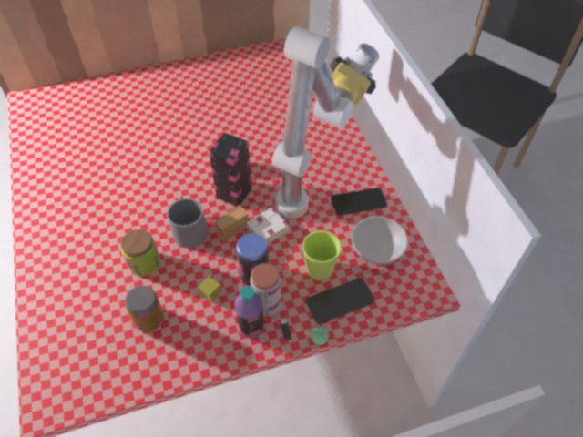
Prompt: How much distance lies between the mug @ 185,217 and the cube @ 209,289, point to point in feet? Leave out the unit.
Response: 0.8

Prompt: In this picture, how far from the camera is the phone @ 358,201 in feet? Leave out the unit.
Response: 5.0

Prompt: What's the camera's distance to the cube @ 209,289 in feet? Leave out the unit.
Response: 4.3

